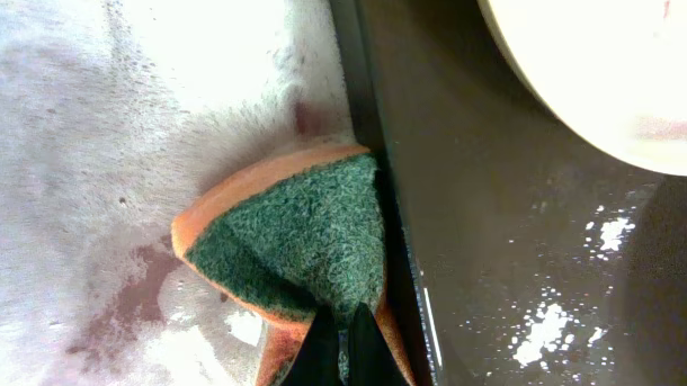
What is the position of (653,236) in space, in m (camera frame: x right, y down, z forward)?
(0.123, 0.017, 0.141)

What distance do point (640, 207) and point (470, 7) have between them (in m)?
0.101

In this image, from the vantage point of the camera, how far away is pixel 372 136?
0.117m

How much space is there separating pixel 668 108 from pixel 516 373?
0.376ft

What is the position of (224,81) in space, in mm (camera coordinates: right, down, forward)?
(-36, -34, 111)

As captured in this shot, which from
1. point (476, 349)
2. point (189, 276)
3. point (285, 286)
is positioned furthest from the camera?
point (476, 349)

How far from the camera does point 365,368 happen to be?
0.063 metres

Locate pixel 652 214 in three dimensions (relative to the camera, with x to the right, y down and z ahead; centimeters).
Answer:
(12.1, 0.8, 14.0)

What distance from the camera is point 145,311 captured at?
0.387 feet

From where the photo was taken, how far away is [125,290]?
4.58 inches

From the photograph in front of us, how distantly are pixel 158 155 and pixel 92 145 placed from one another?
0.019 meters

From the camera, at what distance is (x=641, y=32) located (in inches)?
4.93

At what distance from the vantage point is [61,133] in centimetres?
10.8

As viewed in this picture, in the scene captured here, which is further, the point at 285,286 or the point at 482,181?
the point at 482,181

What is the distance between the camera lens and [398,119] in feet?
0.398

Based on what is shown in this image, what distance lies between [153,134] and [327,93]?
0.178ft

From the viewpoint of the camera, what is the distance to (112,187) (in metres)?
0.112

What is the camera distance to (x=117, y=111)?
109 millimetres

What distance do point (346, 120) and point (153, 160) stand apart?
0.061 m

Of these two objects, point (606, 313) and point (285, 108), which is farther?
point (606, 313)

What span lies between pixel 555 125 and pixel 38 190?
0.171 meters

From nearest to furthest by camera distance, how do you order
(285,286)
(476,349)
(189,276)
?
1. (285,286)
2. (189,276)
3. (476,349)

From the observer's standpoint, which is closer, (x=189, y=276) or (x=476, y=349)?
(x=189, y=276)
